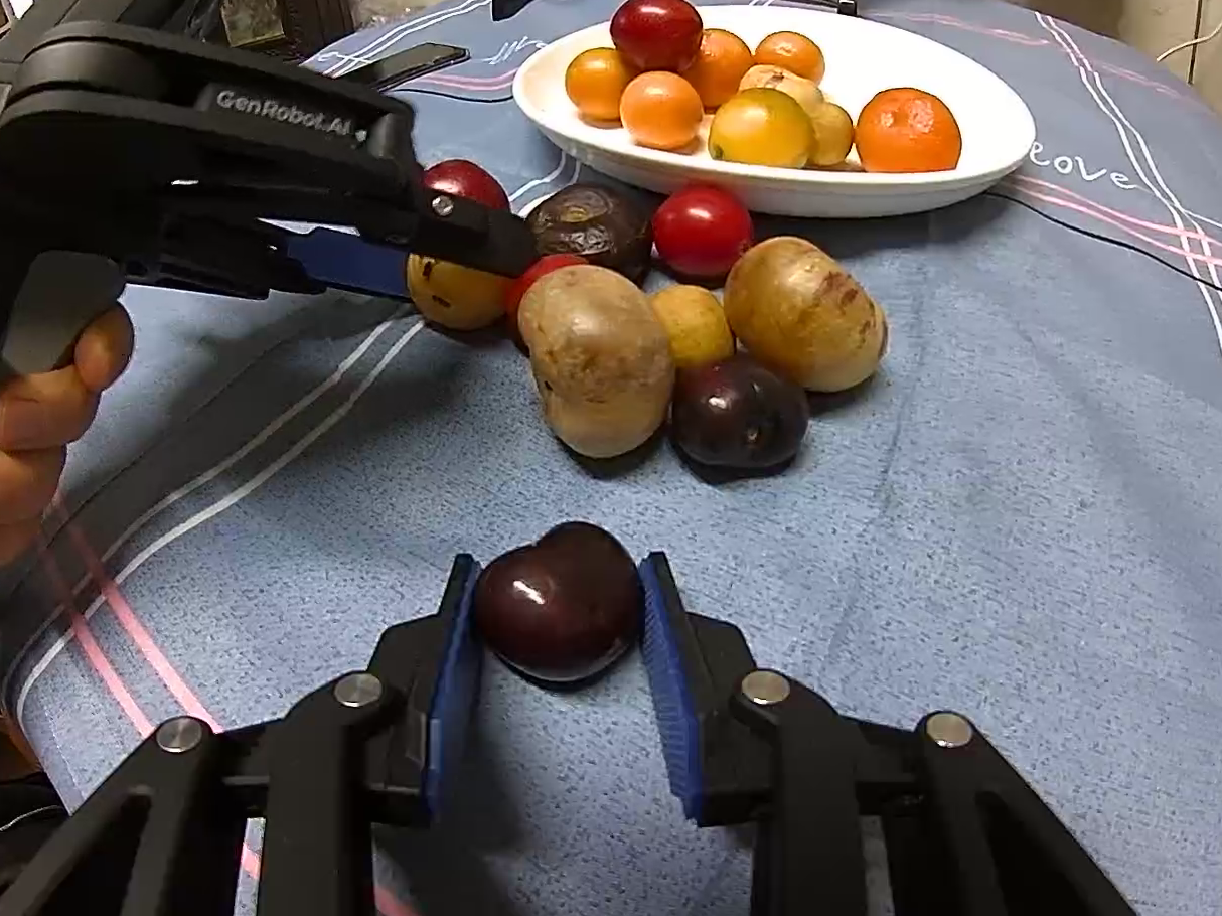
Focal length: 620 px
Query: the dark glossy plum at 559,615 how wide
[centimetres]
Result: It measures about 3.0 cm.
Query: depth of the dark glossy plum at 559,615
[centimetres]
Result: The dark glossy plum at 559,615 sits about 10.0 cm away.
